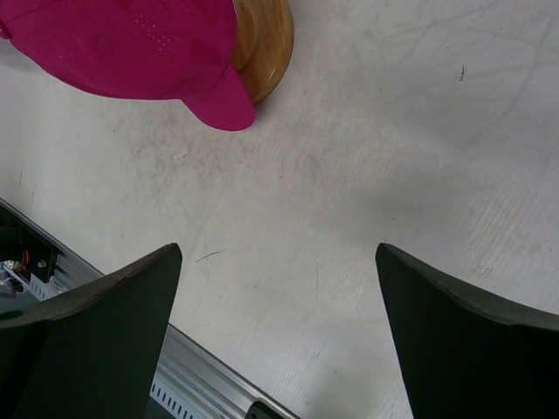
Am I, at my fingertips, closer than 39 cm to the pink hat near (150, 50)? Yes
